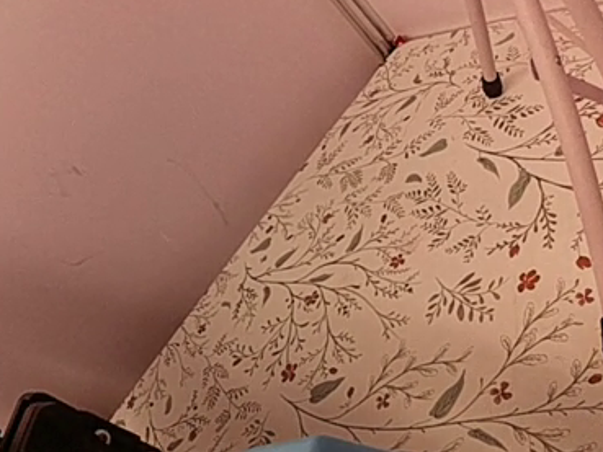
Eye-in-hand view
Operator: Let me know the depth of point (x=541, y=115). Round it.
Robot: Point (x=541, y=115) is at a depth of 41 cm.
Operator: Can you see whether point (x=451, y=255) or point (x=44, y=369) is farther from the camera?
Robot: Between point (x=451, y=255) and point (x=44, y=369), the object deeper in the scene is point (x=44, y=369).
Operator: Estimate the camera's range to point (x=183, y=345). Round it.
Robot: The range from the camera to point (x=183, y=345) is 57 cm.
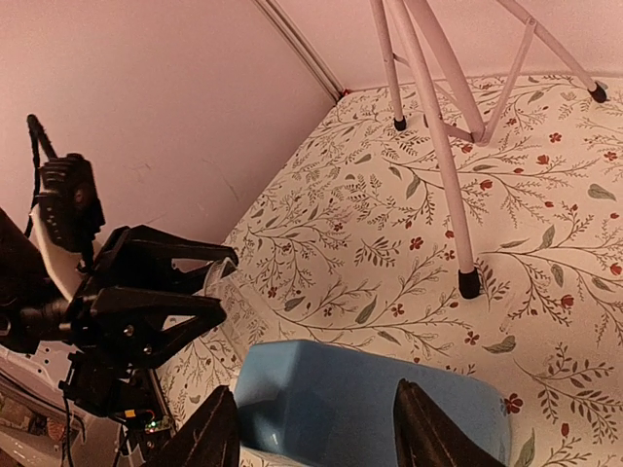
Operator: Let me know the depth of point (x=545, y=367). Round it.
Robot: Point (x=545, y=367) is at a depth of 19 cm.
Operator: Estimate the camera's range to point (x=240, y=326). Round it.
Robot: The range from the camera to point (x=240, y=326) is 43 cm.
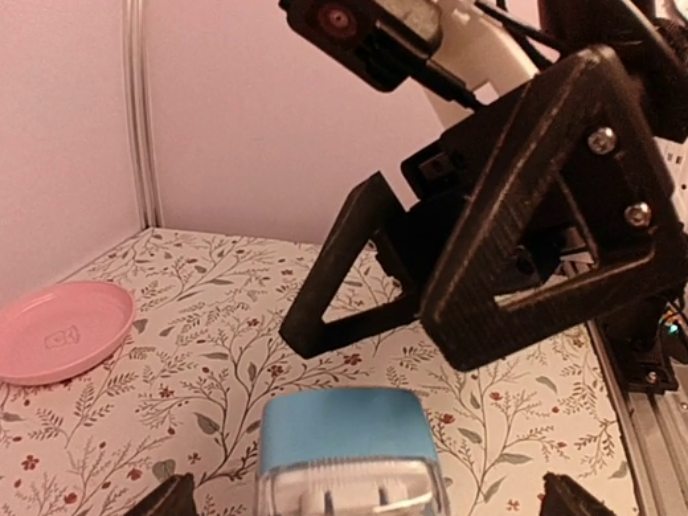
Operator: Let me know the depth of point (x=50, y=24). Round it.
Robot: Point (x=50, y=24) is at a depth of 50 cm.
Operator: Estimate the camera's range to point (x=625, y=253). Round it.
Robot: The range from the camera to point (x=625, y=253) is 10 cm.
